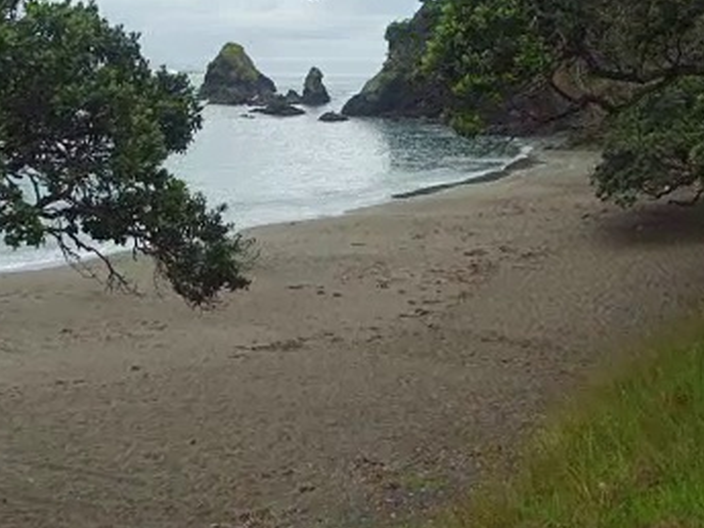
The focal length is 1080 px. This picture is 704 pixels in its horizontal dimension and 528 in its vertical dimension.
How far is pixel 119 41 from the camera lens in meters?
7.26

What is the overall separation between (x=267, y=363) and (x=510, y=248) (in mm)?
11058

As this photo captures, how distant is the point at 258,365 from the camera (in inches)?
608

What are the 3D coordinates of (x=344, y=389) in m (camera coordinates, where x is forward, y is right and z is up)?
(14.05, -0.10, -1.63)

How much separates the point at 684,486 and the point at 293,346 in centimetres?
1045

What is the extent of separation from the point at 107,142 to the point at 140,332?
37.3ft

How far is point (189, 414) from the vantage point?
13168mm

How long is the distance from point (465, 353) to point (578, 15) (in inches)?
221

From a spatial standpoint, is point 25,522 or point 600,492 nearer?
point 600,492

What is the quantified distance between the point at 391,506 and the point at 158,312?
34.6ft

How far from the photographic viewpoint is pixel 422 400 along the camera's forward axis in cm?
1334

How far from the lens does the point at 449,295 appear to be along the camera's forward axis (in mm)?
20276

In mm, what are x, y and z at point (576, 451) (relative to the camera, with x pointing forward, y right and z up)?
(7720, 1569, -1315)

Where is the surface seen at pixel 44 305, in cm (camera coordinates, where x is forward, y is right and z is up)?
(2037, -591, -81)

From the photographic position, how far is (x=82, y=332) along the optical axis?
59.8 ft

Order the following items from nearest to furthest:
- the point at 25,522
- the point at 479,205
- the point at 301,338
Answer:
the point at 25,522
the point at 301,338
the point at 479,205

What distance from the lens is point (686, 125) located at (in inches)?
737

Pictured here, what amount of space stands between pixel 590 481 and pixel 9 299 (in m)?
16.2

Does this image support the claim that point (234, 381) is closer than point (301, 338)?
Yes

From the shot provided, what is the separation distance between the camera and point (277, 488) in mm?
10514

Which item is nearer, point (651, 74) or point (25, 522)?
point (25, 522)

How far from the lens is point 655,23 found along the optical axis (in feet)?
42.9

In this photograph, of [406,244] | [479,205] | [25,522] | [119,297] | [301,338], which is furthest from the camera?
[479,205]
